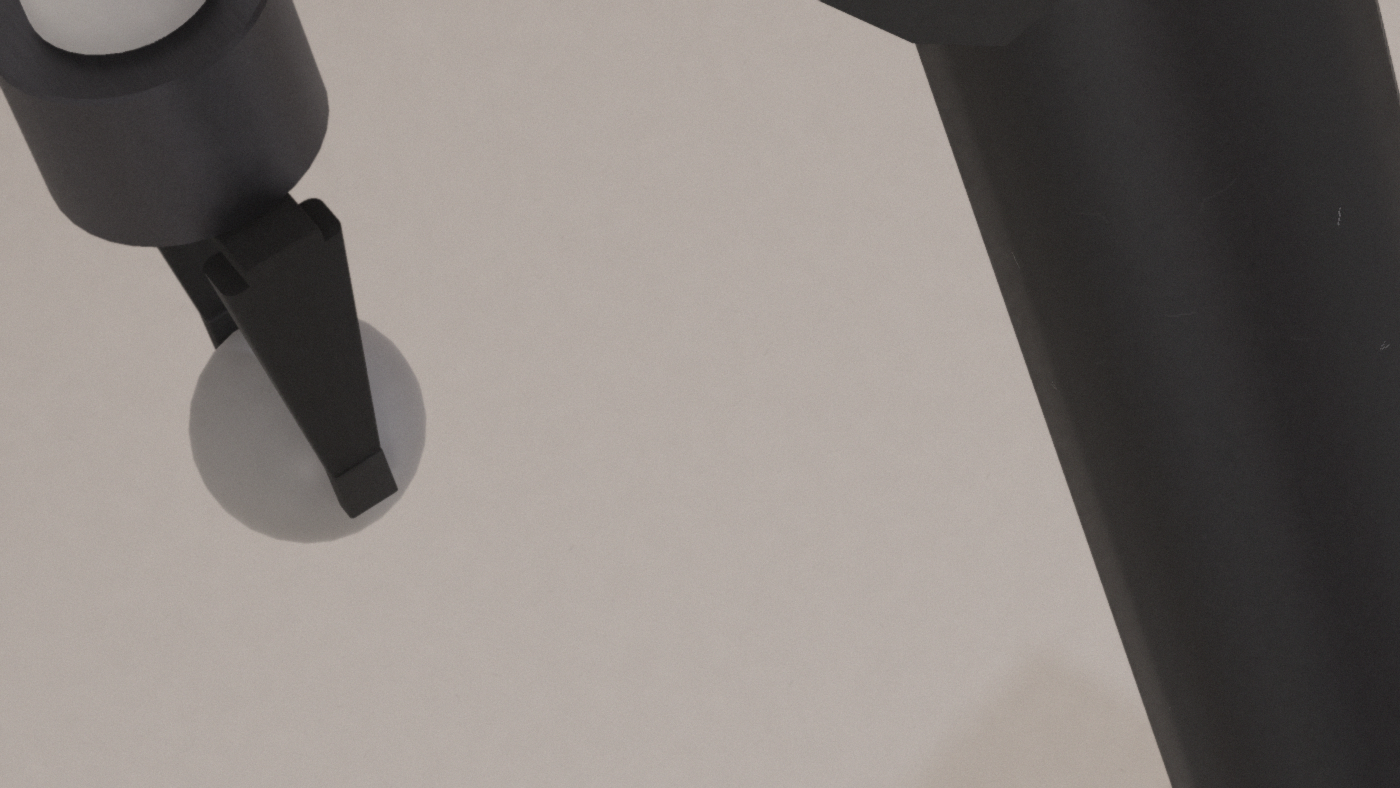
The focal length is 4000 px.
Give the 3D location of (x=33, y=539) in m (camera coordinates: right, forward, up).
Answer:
(-0.397, 2.385, -0.087)

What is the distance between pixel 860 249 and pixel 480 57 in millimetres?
321

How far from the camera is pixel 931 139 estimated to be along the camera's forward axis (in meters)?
2.435

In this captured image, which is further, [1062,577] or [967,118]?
[1062,577]

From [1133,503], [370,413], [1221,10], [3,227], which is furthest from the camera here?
[3,227]

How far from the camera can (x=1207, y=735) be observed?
78.6 cm

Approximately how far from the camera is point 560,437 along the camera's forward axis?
7.700 feet

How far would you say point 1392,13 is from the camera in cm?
241.9

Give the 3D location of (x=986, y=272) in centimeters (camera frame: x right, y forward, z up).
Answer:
(16.9, 235.7, 7.2)

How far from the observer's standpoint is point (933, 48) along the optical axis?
2.208 ft

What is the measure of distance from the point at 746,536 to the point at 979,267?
0.227m

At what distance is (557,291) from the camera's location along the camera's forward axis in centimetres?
242.1

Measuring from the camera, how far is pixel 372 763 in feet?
7.300

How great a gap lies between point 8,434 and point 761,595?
19.97 inches

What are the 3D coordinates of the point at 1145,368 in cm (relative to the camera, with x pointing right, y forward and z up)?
(7.8, 70.2, 0.4)

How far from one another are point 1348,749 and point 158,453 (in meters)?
1.694

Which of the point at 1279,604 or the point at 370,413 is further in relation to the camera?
the point at 370,413

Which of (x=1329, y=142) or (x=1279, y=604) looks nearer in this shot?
(x=1329, y=142)

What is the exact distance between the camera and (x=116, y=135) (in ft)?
3.219

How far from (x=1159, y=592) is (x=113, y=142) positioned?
33.9 cm

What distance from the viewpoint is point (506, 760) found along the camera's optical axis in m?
2.207

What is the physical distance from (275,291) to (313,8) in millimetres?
1635

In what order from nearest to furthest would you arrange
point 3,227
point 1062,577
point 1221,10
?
point 1221,10
point 1062,577
point 3,227
